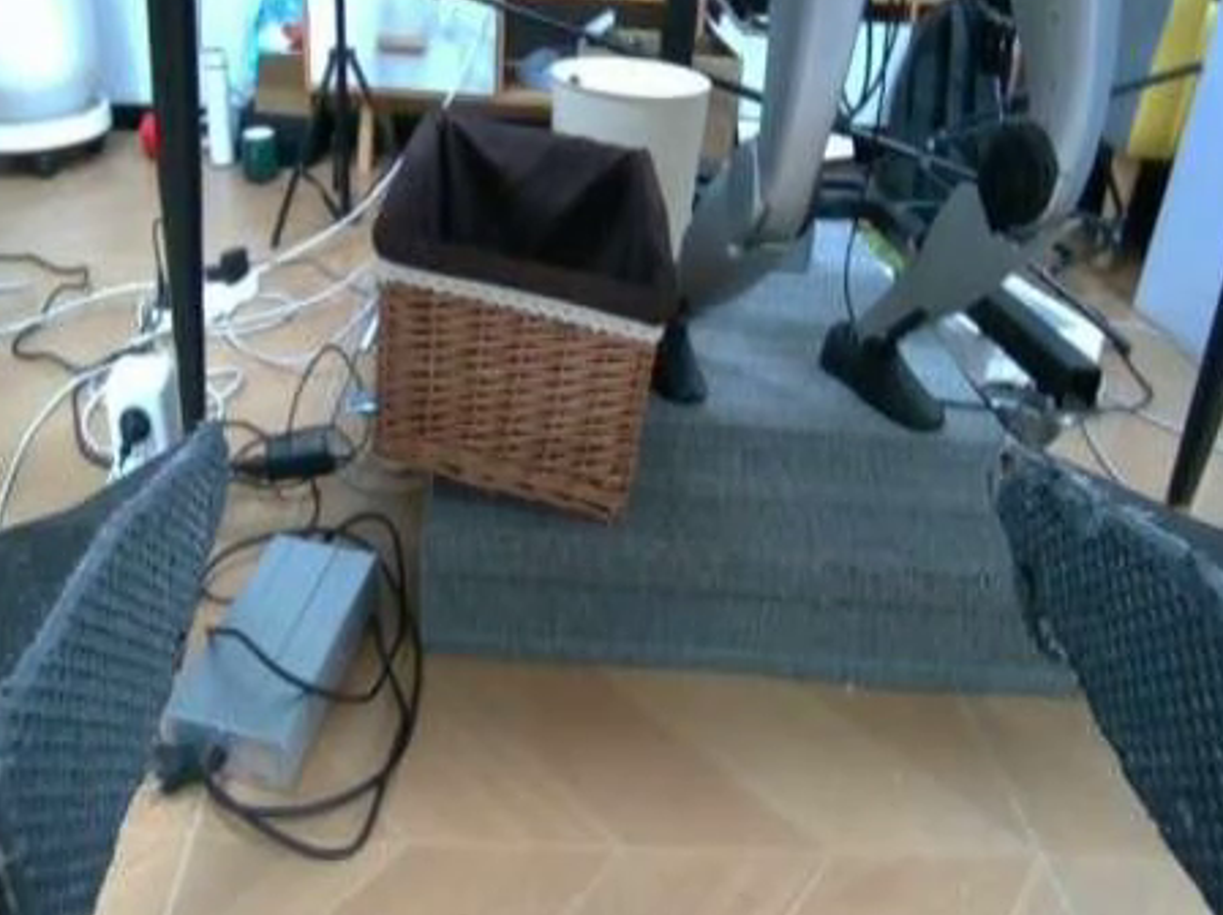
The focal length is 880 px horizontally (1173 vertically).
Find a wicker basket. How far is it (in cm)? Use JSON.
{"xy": [510, 388], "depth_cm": 94.6}
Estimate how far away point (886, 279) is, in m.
1.59
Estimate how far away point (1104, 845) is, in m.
0.84
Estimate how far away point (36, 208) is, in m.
2.03
